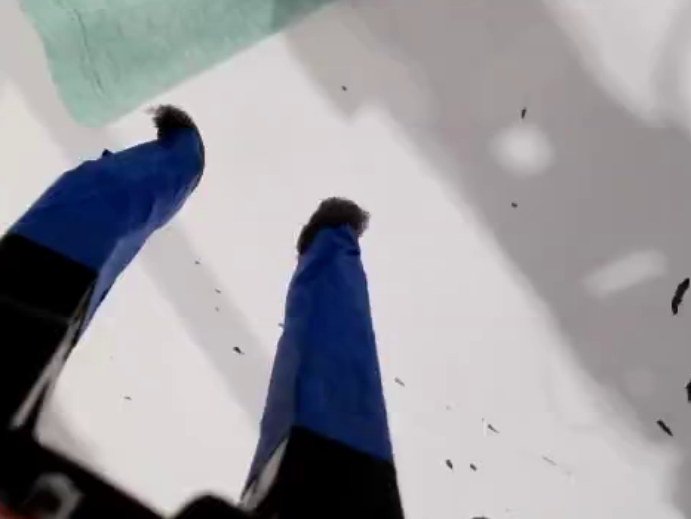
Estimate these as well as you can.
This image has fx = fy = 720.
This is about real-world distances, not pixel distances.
From the spot at pixel (527,464) to the spot at pixel (593,493) it is 2 cm.
From the spot at pixel (6,45) to the spot at pixel (662,27) it is 23 cm.
From the spot at pixel (690,120) to the spot at pixel (660,40) it is 2 cm.
The range from the camera to the spot at pixel (690,120) is 17 cm.
Looking at the spot at pixel (496,169) and the spot at pixel (593,493), what sits nearer the lens is the spot at pixel (496,169).
The image puts the spot at pixel (527,464) at a depth of 25 cm.
The spot at pixel (662,27) sits 17 cm from the camera.
